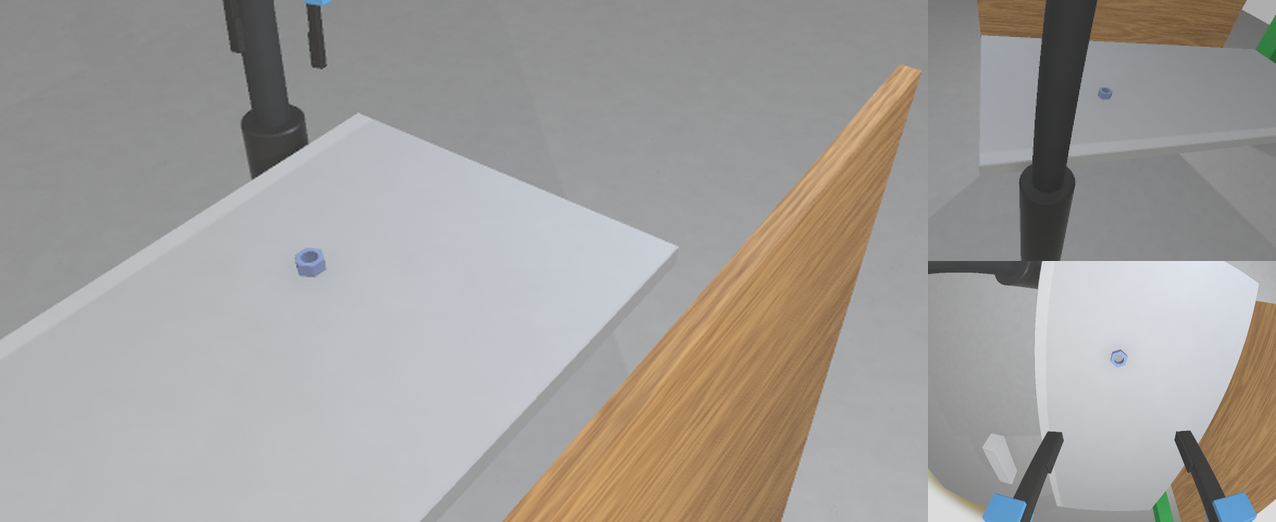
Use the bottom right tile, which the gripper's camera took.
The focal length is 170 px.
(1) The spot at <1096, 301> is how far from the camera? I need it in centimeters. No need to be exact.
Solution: The camera is 31 centimeters from the spot at <1096, 301>.
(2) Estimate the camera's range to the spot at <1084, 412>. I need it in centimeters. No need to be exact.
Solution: Maybe 44 centimeters.
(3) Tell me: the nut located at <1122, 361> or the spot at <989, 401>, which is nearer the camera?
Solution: It's the nut located at <1122, 361>.
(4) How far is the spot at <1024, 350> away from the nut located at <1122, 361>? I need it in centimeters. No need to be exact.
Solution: About 107 centimeters, straight-line.
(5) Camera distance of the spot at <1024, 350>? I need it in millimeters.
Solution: Approximately 1181 millimeters.
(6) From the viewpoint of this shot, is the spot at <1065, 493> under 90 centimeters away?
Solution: yep
